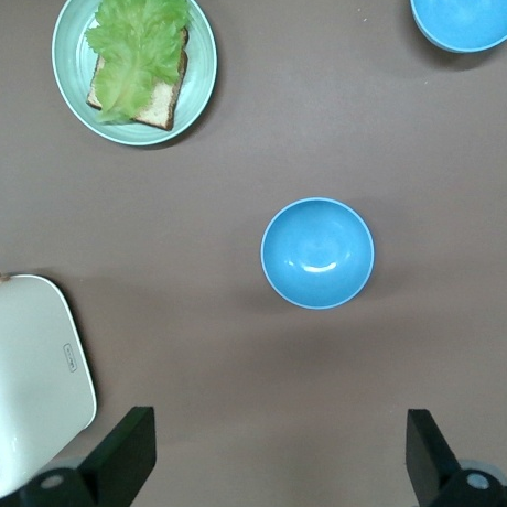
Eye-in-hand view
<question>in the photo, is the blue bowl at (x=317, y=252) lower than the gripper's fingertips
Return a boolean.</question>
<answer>false</answer>
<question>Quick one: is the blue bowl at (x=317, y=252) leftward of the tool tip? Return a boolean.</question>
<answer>false</answer>
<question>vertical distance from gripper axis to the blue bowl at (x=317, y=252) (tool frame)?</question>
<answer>up 34 mm</answer>
